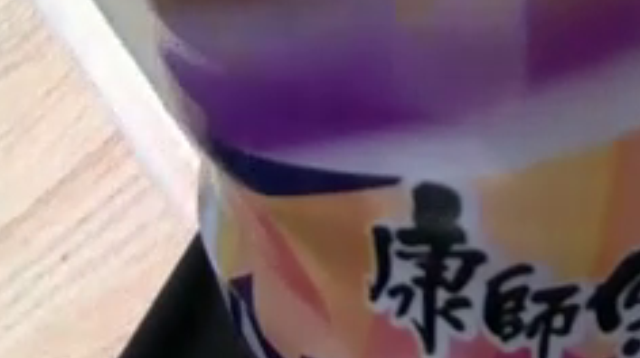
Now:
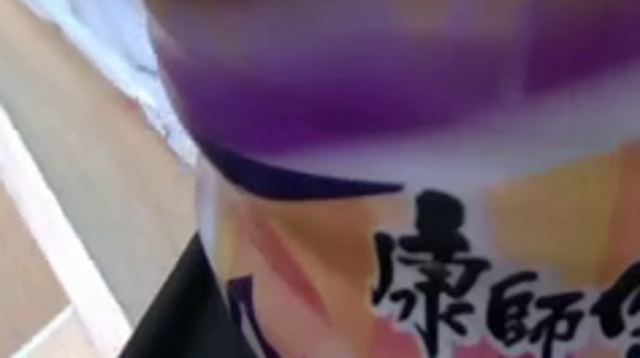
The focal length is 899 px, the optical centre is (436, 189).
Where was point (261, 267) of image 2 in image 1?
on the gripper
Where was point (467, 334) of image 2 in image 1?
moved
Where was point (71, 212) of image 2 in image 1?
out of view
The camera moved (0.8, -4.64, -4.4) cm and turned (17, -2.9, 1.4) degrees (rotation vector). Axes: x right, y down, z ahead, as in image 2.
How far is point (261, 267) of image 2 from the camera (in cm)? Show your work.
Same point in image 1: it moves with the camera, so can't triangulate
Estimated depth: about 7.4 cm
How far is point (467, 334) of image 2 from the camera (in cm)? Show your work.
Same point in image 1: it moved, so can't triangulate
Estimated depth: about 6.7 cm
